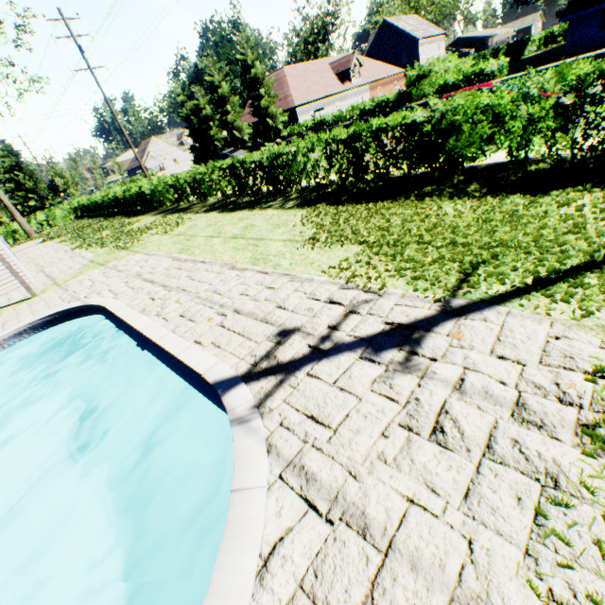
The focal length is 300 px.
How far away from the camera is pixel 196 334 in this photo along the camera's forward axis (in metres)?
5.12

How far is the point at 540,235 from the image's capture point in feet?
14.7

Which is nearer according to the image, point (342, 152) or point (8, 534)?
point (8, 534)

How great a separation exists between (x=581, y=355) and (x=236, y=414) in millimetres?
3394

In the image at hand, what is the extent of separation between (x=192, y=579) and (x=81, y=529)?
284 centimetres

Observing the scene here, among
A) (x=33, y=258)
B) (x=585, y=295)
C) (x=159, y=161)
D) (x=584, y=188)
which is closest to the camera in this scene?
(x=585, y=295)

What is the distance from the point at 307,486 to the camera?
2.50 m

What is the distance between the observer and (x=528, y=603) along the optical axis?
1.64 meters

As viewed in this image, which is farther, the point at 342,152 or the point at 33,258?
the point at 33,258

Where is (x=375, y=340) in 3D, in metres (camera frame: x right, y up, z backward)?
(0.90, -0.47, -3.71)

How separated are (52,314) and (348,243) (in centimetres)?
819

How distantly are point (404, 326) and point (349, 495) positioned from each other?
2.07m

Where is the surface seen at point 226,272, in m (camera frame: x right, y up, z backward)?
(-1.79, 0.70, -7.10)

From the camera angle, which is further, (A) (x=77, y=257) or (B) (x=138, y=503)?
(A) (x=77, y=257)

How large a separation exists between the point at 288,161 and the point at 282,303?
311 inches

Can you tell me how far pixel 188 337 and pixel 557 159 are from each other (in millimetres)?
8134

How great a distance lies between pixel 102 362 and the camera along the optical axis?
30.6ft

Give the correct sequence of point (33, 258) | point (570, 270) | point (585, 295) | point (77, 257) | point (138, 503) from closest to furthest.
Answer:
point (585, 295)
point (570, 270)
point (138, 503)
point (77, 257)
point (33, 258)

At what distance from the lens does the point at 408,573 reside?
1.88 m

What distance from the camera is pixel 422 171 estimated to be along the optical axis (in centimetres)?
895

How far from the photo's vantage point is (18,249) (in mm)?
26531

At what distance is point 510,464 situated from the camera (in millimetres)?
2207

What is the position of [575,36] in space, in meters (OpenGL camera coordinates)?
(25.34, 24.73, -28.11)
